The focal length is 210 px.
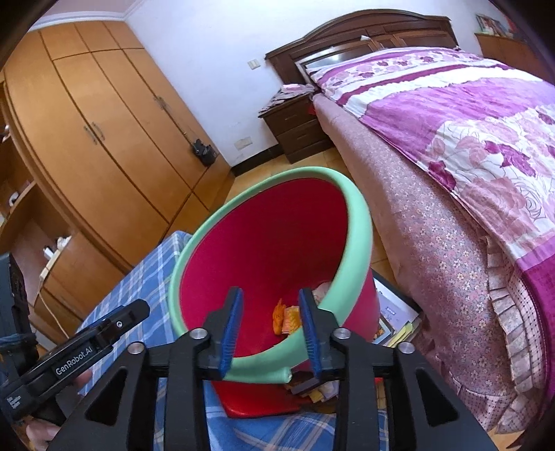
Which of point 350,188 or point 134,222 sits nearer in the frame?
point 350,188

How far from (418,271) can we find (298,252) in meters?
0.206

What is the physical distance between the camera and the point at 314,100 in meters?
1.345

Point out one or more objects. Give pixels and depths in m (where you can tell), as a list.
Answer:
- purple floral cover (468, 132)
- orange wrapper (278, 314): 0.384 m

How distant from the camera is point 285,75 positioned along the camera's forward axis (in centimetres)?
151.0

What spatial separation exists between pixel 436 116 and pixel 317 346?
469mm

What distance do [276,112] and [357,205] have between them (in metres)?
1.641

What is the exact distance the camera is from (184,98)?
1.672 metres

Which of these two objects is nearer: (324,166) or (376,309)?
(376,309)

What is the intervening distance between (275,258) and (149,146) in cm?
134.3

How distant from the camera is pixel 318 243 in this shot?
1.093ft

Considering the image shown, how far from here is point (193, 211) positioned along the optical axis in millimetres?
1474

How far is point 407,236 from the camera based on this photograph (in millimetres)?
310

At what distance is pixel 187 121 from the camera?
65.55 inches

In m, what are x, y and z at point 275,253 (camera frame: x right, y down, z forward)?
(0.004, 0.027, 0.362)

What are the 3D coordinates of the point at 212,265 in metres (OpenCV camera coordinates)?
(-0.090, 0.041, 0.309)

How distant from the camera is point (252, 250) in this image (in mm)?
348
